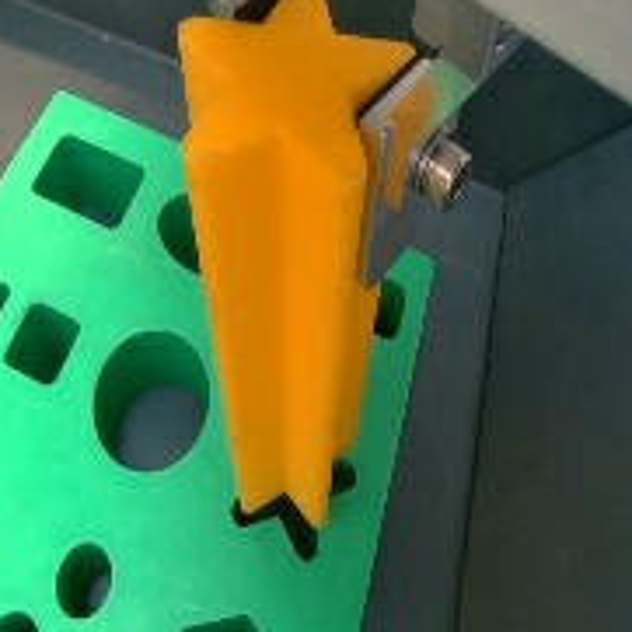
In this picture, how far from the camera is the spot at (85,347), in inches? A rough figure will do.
10 inches
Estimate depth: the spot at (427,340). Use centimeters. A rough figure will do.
34 centimeters
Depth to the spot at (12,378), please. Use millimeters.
244 millimeters
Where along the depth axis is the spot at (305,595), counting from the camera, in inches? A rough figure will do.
9 inches
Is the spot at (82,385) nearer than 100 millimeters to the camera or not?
no
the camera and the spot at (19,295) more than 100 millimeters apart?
yes
